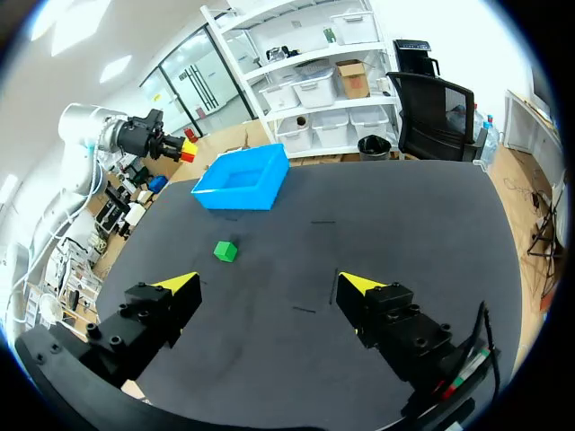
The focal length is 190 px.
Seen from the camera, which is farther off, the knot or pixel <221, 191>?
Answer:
I don't see the knot anywhere in the frame.
I want to know how far the green cube is from the camera. Round it.
Answer:
1 foot
